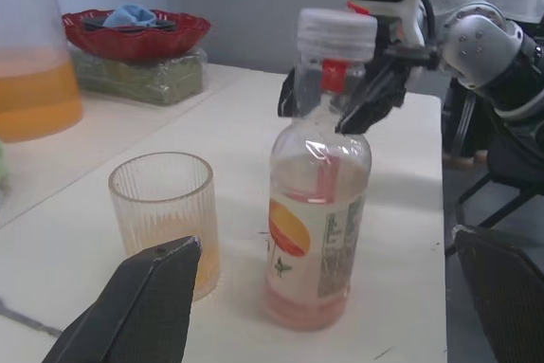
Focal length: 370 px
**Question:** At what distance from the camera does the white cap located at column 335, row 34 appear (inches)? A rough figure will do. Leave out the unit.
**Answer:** 7

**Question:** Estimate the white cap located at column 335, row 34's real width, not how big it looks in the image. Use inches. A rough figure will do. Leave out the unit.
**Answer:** 1

